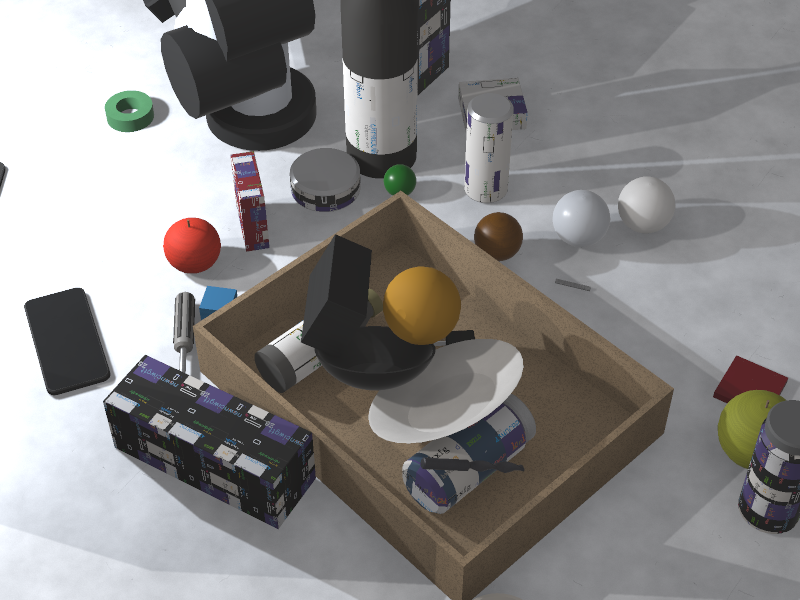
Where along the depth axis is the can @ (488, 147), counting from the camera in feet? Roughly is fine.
approx. 5 ft
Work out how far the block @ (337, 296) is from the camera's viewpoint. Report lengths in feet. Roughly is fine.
approx. 5 ft
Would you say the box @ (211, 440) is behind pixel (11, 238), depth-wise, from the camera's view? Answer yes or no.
no
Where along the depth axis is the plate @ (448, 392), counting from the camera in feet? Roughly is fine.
approx. 5 ft
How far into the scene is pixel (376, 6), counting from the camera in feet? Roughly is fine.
approx. 5 ft
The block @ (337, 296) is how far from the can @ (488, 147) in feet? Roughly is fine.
approx. 1 ft
